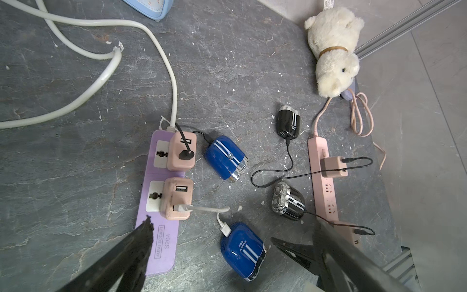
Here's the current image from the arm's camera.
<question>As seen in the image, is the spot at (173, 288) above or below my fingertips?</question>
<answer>below</answer>
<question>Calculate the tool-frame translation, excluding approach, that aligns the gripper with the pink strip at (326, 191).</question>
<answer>right by 214 mm, down by 179 mm</answer>
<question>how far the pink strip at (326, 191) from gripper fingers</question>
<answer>355 mm</answer>
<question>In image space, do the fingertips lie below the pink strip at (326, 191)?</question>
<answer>yes</answer>
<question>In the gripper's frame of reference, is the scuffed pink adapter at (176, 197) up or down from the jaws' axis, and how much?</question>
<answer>down by 40 mm</answer>
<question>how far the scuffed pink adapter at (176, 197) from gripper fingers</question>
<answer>96 mm</answer>
